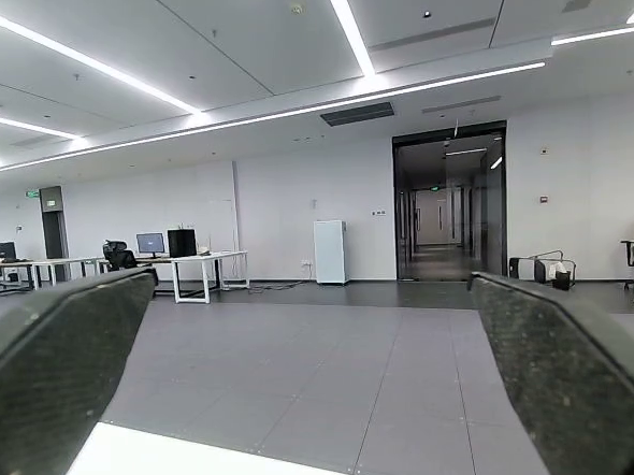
Checking: how far is point (105,351) from my camera right now?

0.072 metres

What's the range from the camera to point (100,314)?

0.071 metres

Not the pixel distance, the real one: how far is point (112,382) from point (543,422)?

0.094 metres

What's the depth to point (476,284)?

0.091 metres

Taking depth into account, what's the distance between point (476,284) and point (48,377)?

0.099 metres

Between point (100,314) and point (105,351), how far is it?

0.009 metres

Tell me how far into the scene point (74,417) sits, measured from the camera.

0.060 metres

